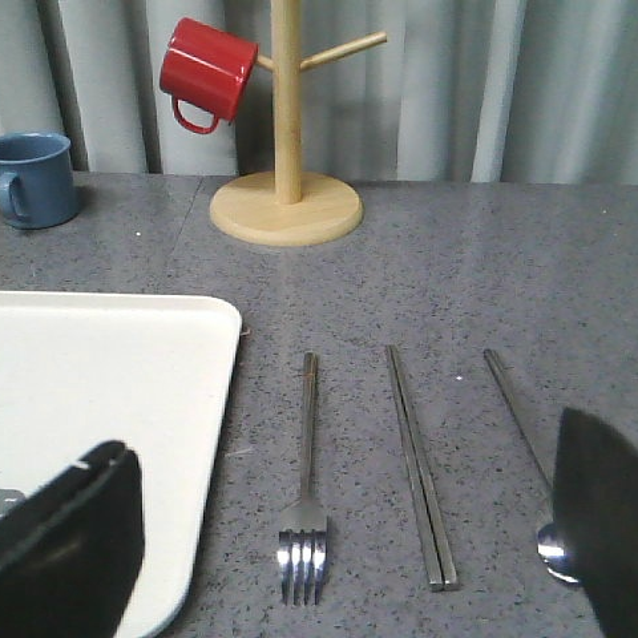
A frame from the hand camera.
> Interpolating halfway from the steel fork @ (306, 493) toward the spoon @ (525, 429), is the new point to the right or left of where you started?
right
> Would shifting the spoon @ (525, 429) a little to the left in the picture bring it closer to the steel fork @ (306, 493) there?
yes
